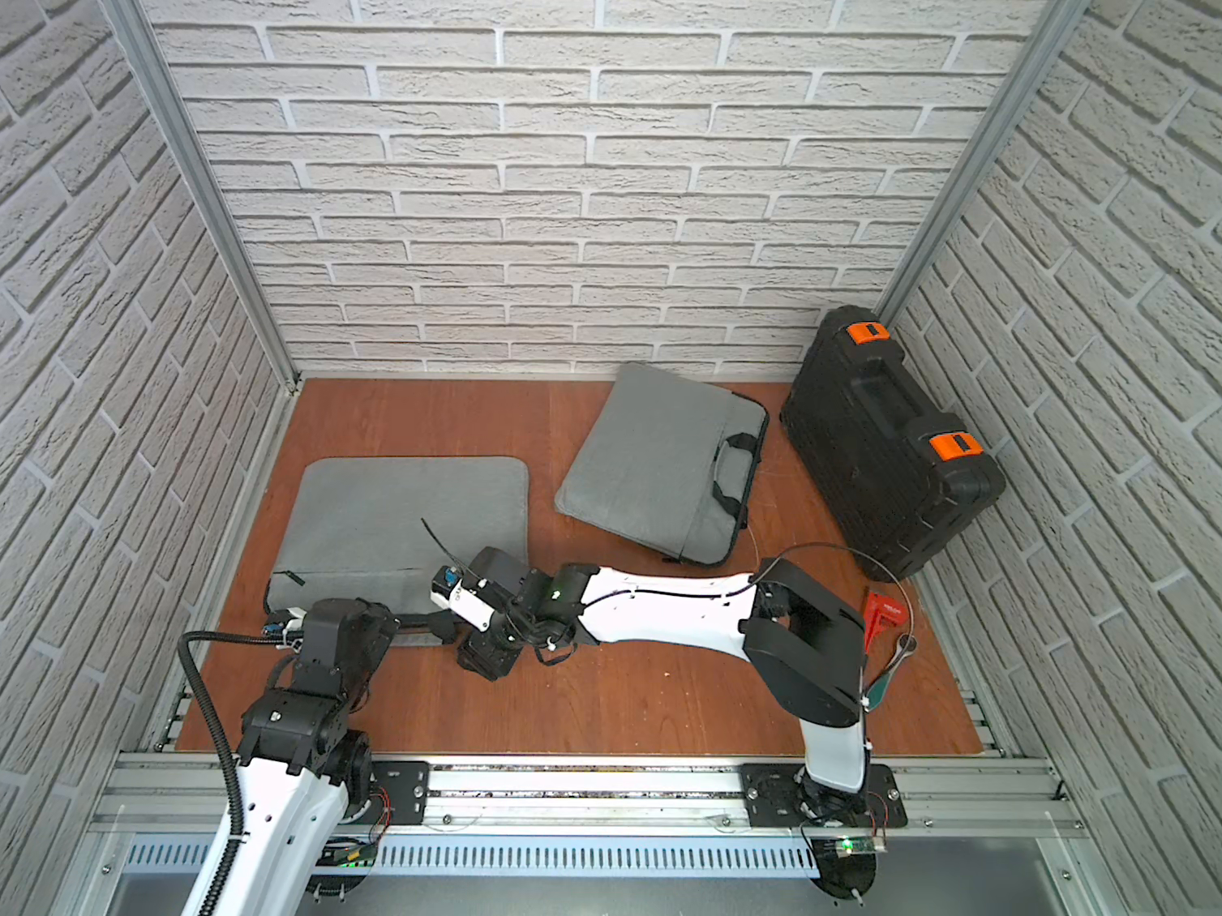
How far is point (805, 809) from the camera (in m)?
0.736
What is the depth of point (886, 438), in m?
0.852
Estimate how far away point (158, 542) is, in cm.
85.0
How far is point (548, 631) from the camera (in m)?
0.616
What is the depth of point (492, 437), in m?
1.128
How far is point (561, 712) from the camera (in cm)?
82.1
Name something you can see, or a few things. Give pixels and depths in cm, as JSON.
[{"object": "black tool case orange latches", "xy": [893, 473], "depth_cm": 84.2}, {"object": "aluminium base rail", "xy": [158, 794], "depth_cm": 76.8}]
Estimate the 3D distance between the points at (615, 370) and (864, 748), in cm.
81.5
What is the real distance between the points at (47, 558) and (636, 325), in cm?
97.7
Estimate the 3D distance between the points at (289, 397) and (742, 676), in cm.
101.0
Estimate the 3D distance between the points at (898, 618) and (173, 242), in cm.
122.9
